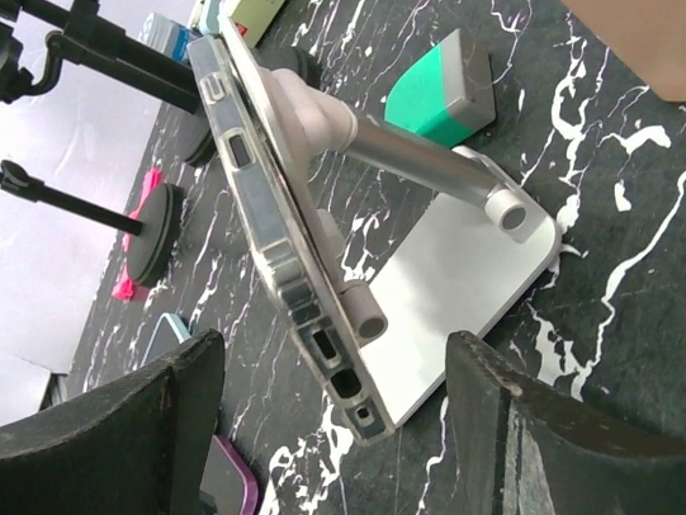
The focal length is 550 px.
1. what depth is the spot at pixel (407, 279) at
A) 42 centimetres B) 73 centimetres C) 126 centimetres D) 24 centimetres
D)
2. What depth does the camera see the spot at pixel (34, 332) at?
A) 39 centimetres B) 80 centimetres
B)
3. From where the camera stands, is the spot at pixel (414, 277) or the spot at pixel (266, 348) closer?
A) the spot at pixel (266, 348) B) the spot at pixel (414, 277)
B)
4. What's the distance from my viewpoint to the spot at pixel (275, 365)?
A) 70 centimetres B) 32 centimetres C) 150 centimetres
B)
